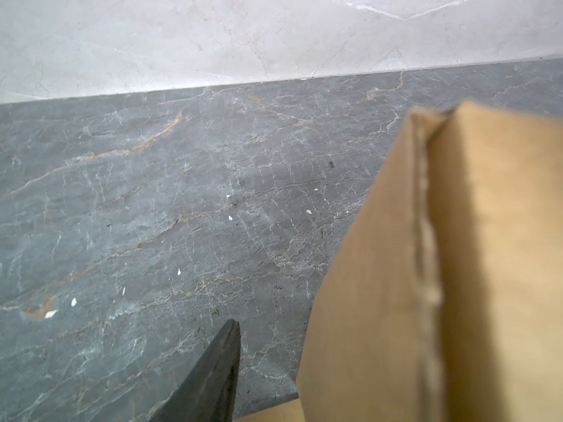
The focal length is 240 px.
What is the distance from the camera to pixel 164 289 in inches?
7.25

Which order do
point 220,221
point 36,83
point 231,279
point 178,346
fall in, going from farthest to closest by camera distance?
point 36,83
point 220,221
point 231,279
point 178,346

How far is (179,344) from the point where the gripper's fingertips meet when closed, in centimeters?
10.5

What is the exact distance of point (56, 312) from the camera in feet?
0.58

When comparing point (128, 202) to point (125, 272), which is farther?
point (128, 202)

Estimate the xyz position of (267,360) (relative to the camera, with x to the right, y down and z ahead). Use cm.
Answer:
(-0.9, 9.1, 15.9)

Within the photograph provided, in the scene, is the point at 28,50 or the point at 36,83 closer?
the point at 28,50

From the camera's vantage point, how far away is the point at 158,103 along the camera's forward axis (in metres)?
0.31

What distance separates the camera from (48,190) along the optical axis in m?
0.23

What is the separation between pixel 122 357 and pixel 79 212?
132 millimetres

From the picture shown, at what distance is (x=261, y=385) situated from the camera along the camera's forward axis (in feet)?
0.50

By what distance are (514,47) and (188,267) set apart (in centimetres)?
64.3

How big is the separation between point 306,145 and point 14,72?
39.5 cm

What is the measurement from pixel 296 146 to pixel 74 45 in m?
0.31

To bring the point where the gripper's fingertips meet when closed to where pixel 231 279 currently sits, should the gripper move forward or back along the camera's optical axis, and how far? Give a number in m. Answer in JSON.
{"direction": "forward", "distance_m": 0.091}

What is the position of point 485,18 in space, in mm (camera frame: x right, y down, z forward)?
(337, -297, 364)

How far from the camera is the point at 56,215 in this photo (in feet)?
0.72

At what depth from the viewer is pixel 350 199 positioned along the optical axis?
22.9 cm

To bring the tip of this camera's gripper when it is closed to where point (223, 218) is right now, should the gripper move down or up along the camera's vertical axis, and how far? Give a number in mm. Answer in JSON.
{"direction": "up", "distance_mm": 41}

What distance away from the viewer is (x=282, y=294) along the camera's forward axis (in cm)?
18.1

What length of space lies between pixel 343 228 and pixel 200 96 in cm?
25.4

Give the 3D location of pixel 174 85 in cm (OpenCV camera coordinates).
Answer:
(-15.4, -17.1, 34.1)

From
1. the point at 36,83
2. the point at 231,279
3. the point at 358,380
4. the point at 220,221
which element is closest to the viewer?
the point at 358,380

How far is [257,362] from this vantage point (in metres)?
0.16

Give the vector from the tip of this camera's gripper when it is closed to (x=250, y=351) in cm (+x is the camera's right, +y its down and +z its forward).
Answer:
(-2.3, 4.0, 6.5)

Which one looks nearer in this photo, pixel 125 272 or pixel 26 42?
pixel 125 272

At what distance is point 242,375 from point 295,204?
131 millimetres
